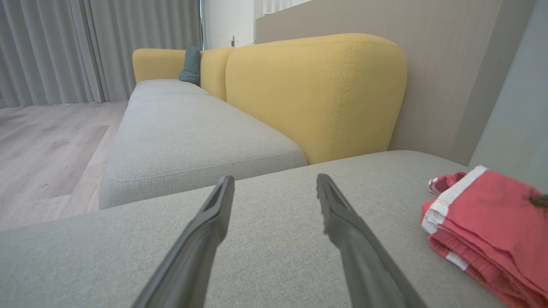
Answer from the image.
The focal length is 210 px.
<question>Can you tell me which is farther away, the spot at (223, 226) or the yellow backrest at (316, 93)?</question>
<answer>The yellow backrest at (316, 93).</answer>
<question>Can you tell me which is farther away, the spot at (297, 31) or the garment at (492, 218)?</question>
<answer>The spot at (297, 31).</answer>
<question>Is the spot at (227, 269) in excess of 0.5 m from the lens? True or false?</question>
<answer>False.</answer>
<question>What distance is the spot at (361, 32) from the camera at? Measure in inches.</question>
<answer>33 in.</answer>
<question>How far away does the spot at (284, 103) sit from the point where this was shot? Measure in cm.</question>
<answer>81 cm.</answer>
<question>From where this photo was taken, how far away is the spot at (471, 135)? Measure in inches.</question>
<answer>27 in.</answer>
